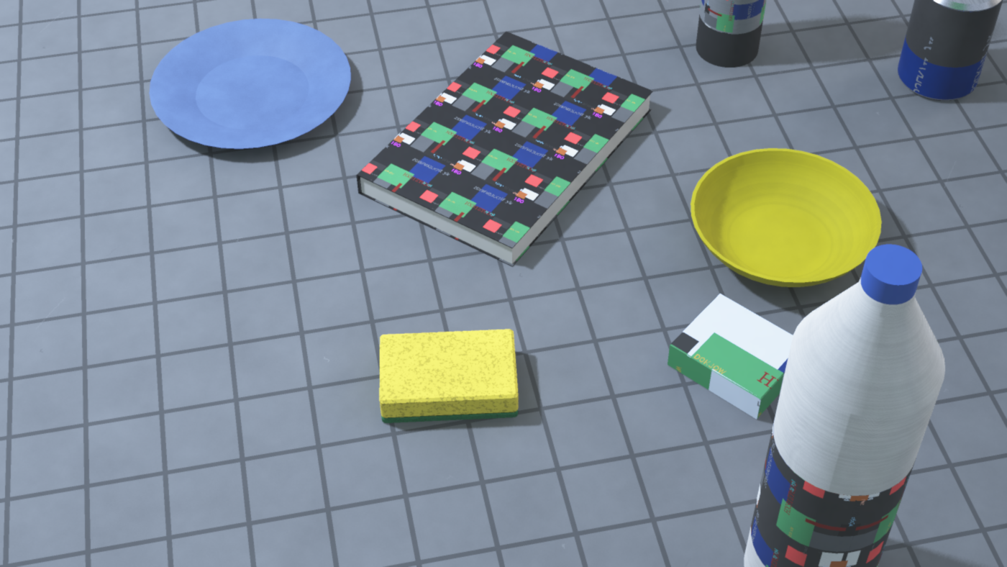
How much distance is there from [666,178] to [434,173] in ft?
0.672

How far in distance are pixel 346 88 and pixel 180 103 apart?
0.502ft

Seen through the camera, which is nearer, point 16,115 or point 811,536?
point 811,536

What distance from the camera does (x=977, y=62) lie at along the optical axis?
1.310 metres

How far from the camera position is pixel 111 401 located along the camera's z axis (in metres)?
1.111

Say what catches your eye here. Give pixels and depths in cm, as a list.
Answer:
- bowl (785,216): 123.4 cm
- plate (249,83): 135.6 cm

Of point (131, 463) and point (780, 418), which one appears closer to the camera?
point (780, 418)

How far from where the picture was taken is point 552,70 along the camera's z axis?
133.7cm

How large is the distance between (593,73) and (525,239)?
0.694ft

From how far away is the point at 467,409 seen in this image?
1.087 metres

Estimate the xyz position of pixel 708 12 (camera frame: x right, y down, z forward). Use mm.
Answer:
(190, -251, 1342)

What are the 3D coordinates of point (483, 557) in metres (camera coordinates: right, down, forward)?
(-0.014, 0.192, 1.017)

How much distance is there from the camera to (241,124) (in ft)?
4.322

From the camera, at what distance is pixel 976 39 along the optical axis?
128.4cm

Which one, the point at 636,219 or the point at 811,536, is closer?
the point at 811,536

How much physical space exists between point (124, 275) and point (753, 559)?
1.854ft

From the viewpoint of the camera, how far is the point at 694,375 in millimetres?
1115

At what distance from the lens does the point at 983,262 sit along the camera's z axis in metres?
1.202
